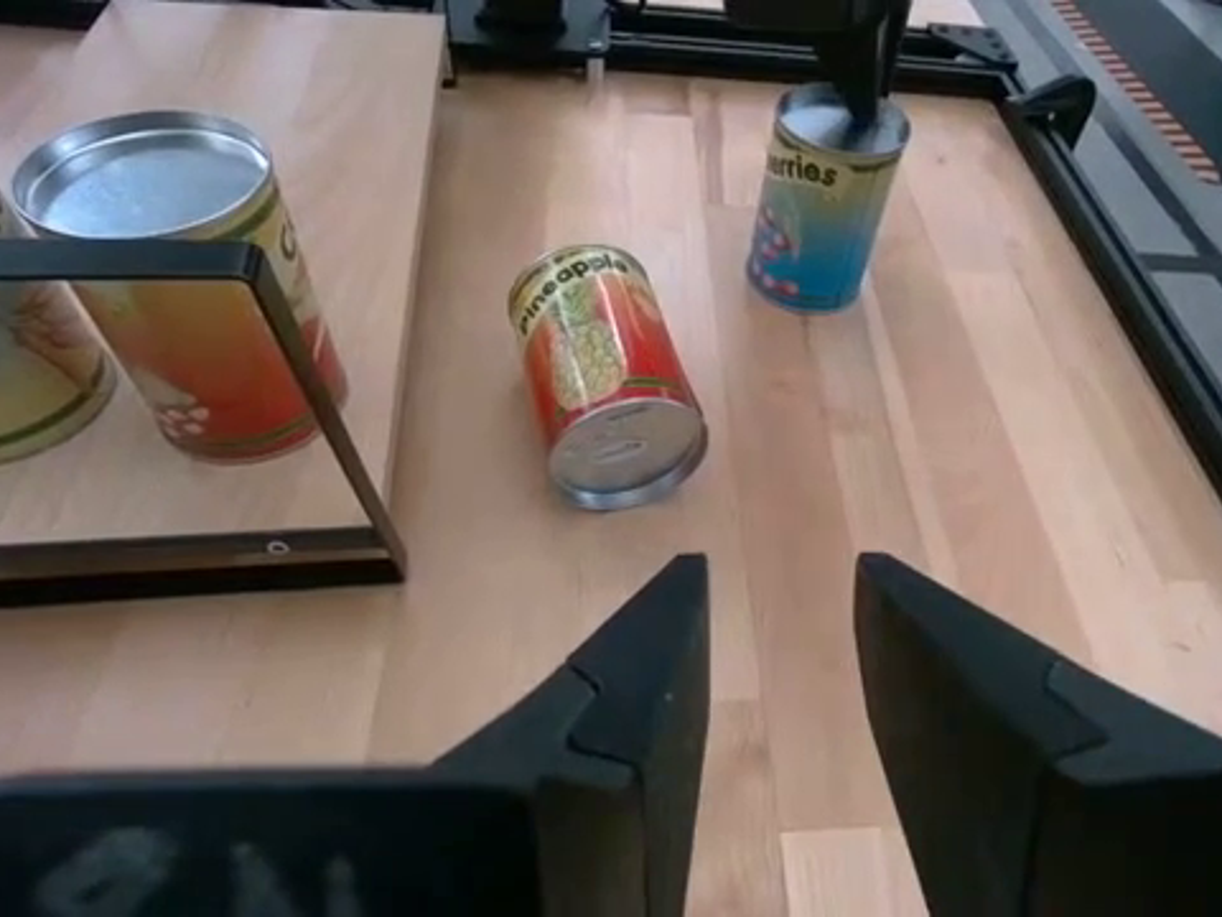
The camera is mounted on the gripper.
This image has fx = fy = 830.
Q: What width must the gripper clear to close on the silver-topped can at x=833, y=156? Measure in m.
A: 0.059 m
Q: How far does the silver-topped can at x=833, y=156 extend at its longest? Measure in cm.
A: 10.4 cm
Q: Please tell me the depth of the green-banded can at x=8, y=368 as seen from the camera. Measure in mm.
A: 267 mm
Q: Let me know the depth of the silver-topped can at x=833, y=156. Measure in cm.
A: 38.4 cm
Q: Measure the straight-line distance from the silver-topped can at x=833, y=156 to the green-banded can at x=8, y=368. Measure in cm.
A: 32.9 cm
